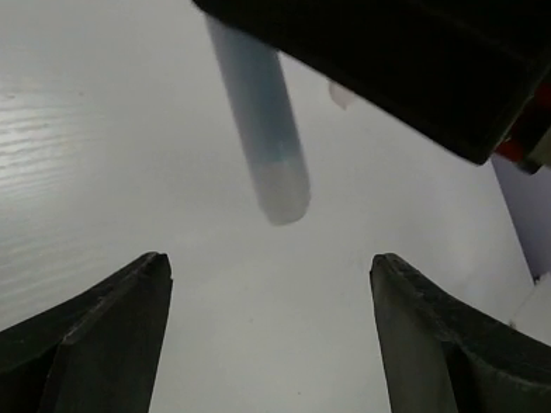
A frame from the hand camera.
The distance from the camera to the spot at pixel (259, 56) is 14.1 centimetres.
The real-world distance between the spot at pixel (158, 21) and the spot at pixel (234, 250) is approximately 13.7 centimetres.
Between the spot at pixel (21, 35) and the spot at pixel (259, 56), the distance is 15.6 centimetres.
